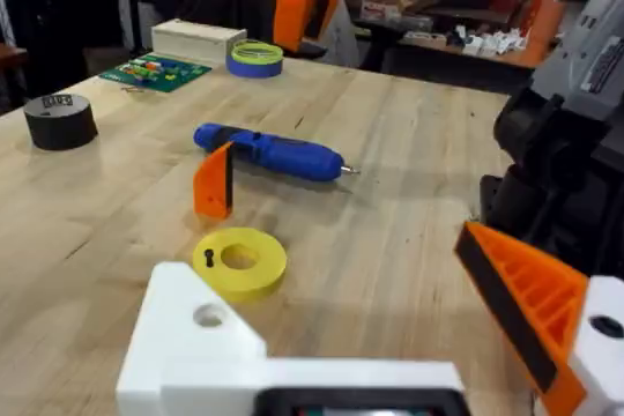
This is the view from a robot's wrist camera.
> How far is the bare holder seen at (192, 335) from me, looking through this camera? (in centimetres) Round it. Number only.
12
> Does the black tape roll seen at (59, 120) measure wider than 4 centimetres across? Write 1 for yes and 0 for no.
1
